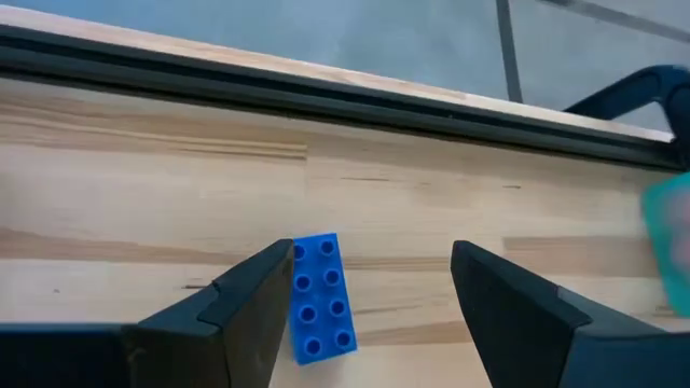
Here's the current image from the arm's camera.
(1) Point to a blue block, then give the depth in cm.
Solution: x=321, y=296, 18.6 cm
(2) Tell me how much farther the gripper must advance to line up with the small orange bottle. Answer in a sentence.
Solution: I can't spot any small orange bottle.
